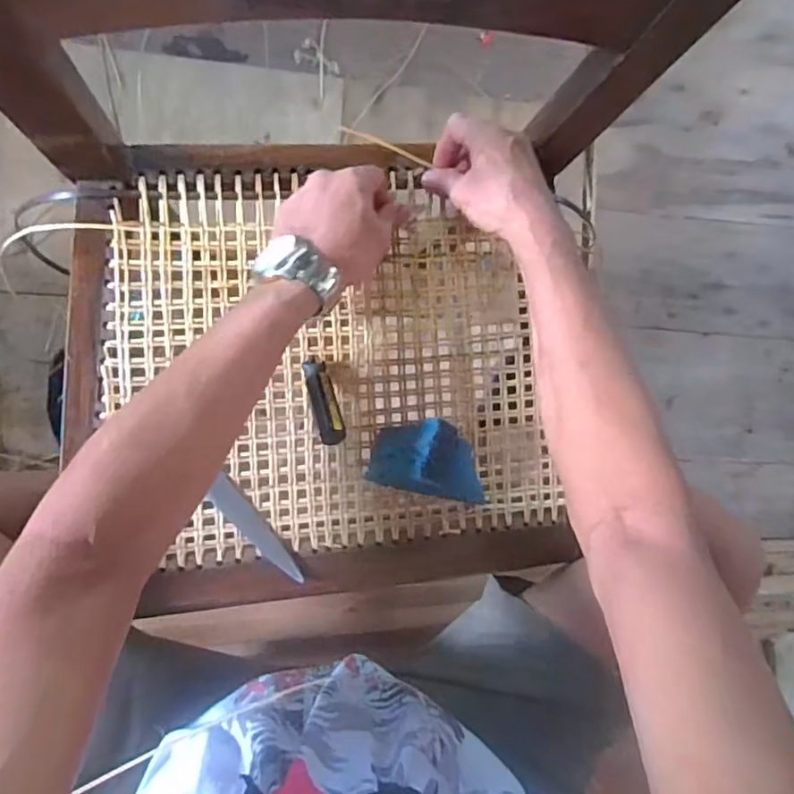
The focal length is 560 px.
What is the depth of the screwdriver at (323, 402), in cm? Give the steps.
Opposite edges: (310, 359), (336, 445)
Physical span across the line of sight ≈ 7.4 cm
Apparent span = √((336 - 310)² + (445 - 359)²) = 90 px
Depth = focal length × physical span / apparent span = 560 × 7.4 / 90 = 46.0 cm
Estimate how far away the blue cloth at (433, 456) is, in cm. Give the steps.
Opposite edges: (364, 473), (485, 497)
Physical span across the line of sight ≈ 10.6 cm
Apparent span = √((485 - 364)² + (497 - 473)²) = 123 px
Depth = focal length × physical span / apparent span = 560 × 10.6 / 123 = 48.3 cm
